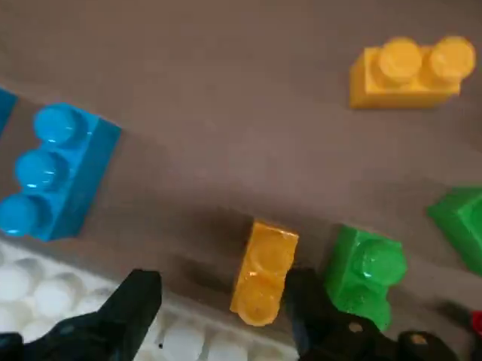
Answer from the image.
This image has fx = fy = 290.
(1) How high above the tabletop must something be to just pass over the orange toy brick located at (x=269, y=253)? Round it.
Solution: Its top is 5 centimetres up.
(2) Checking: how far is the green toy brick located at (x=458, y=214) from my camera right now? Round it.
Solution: Somewhere near 19 centimetres.
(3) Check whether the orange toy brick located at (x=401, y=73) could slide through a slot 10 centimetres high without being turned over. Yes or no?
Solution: Yes.
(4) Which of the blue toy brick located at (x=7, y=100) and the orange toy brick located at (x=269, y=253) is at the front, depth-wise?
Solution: That's the orange toy brick.
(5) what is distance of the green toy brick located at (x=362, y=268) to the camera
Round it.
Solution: Somewhere near 18 centimetres.
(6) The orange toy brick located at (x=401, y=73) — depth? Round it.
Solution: 18 centimetres, roughly.
